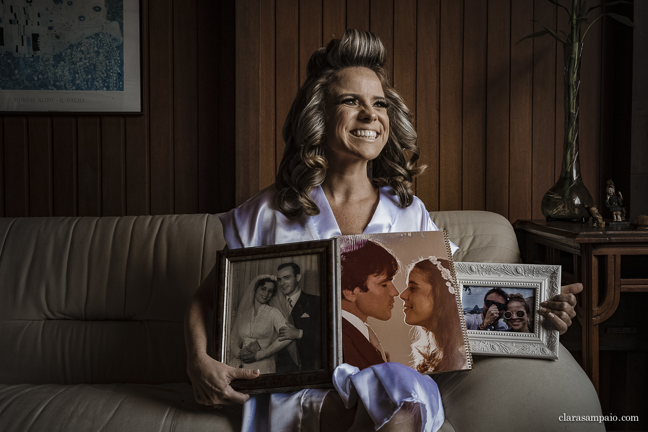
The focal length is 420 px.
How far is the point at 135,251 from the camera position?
1.80 metres

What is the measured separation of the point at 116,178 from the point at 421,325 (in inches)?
76.4

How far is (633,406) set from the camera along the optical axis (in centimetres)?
202

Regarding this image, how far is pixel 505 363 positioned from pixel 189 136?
1921 mm

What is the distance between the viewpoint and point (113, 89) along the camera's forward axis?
7.53ft

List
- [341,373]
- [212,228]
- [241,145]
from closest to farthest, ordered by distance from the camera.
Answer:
[341,373]
[212,228]
[241,145]

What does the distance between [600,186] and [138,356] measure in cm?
246

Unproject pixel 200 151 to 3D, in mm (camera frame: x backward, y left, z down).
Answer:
(-2354, 700, -366)

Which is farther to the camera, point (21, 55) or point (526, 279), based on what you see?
point (21, 55)

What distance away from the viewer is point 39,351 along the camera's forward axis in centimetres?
169

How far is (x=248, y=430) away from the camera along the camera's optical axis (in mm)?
1128

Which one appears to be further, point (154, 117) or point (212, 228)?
point (154, 117)

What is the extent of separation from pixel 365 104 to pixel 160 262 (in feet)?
3.65

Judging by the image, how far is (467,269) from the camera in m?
1.33

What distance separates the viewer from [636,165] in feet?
6.97

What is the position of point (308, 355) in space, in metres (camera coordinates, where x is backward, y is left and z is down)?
(-1.09, 0.04, 0.37)

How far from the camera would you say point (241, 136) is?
2.18 metres

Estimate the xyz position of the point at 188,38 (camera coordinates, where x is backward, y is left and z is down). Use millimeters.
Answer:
(-2314, 751, -989)

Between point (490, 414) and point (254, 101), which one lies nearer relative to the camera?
point (490, 414)

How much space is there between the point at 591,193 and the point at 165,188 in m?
2.37

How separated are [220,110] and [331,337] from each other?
1.67 metres

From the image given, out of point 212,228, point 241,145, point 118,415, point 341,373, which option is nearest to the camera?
point 341,373

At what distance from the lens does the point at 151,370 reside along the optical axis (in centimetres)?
170
